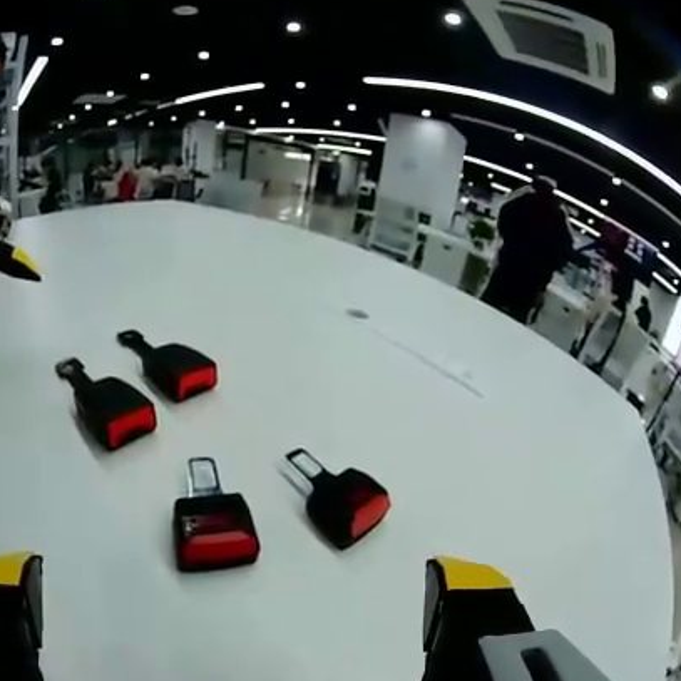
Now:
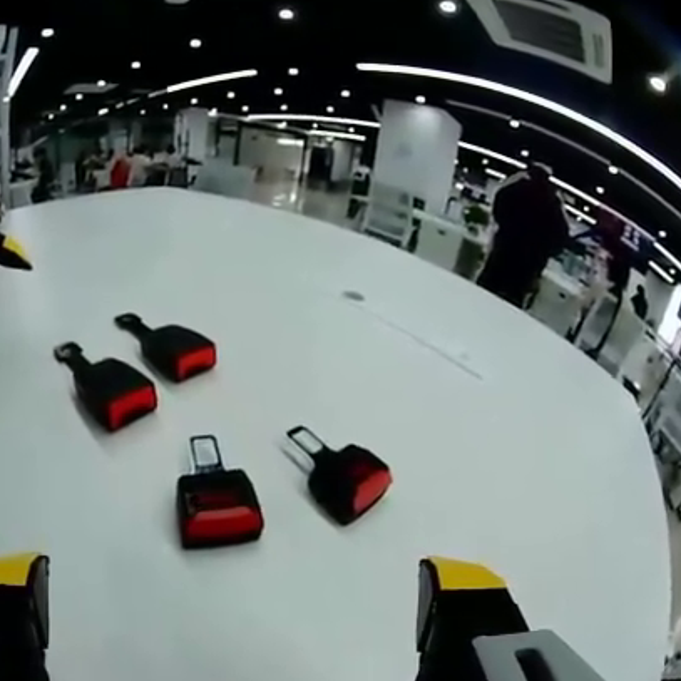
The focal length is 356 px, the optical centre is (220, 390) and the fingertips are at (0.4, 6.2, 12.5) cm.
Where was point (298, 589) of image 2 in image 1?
[294, 613]
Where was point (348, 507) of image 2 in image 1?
[346, 532]
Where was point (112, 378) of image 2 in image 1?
[112, 398]
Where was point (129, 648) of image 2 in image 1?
[125, 664]
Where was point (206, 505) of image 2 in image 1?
[203, 529]
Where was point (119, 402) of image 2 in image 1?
[118, 422]
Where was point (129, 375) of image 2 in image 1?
[129, 395]
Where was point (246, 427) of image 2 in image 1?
[246, 448]
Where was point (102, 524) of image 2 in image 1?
[100, 543]
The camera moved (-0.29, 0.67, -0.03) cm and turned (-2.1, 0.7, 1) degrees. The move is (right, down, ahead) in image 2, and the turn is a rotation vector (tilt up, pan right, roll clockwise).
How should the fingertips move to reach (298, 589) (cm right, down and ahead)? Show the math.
In image 1: (294, 613)
Lens distortion: too large to triangulate
Depth by eye ~ 18.9 cm
Right of the camera ~ 4.8 cm
Down from the camera ~ 12.2 cm
From the fingertips = (right, down, depth) - fingertips = (4.8, 12.2, 18.9) - (0.4, 6.2, 12.5) = (4.4, 6.0, 6.4) cm
Between the fingers? no
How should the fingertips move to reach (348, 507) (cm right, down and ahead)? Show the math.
In image 1: (346, 532)
Lens distortion: too large to triangulate
Depth by eye ~ 21.8 cm
Right of the camera ~ 8.6 cm
Down from the camera ~ 7.8 cm
From the fingertips = (right, down, depth) - fingertips = (8.6, 7.8, 21.8) - (0.4, 6.2, 12.5) = (8.2, 1.6, 9.3) cm
Between the fingers? no
